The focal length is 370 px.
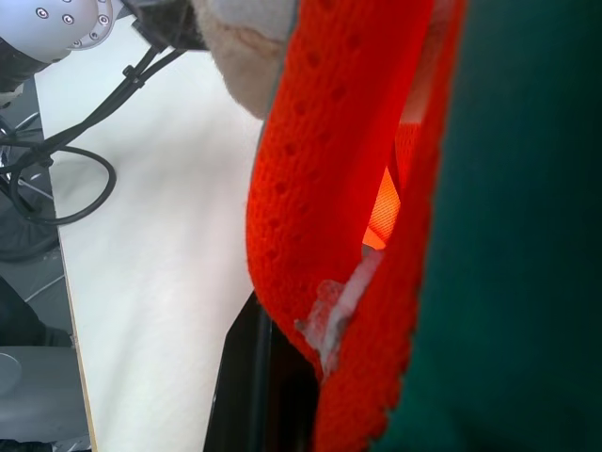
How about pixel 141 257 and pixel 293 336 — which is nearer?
pixel 293 336

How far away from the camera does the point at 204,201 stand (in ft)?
0.932

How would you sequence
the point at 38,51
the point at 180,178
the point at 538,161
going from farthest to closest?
the point at 180,178 > the point at 38,51 > the point at 538,161

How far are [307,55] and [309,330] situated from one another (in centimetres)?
4.6

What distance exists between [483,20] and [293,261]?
4.5 centimetres

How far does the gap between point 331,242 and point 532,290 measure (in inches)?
1.22

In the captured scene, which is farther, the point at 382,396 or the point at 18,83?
the point at 18,83

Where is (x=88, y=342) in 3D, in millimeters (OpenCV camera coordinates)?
(-124, 70, 219)

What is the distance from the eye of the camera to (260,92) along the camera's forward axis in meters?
0.066

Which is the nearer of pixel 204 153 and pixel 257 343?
pixel 257 343

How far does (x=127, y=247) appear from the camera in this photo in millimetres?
268

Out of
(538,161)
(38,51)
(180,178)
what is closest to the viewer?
(538,161)

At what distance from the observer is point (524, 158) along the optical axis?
0.051 meters

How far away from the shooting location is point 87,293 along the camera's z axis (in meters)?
0.242

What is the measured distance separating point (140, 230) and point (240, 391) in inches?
9.53

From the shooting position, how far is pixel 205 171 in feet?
0.999

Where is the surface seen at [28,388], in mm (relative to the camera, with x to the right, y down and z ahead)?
(-238, 145, 326)

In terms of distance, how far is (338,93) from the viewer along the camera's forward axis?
60 millimetres

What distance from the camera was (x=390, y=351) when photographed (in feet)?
0.207

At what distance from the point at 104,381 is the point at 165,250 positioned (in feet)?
0.300

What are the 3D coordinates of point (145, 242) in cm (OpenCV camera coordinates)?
(-11.0, 1.2, 26.9)

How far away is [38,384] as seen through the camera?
333 mm

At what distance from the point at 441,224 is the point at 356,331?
0.025 metres
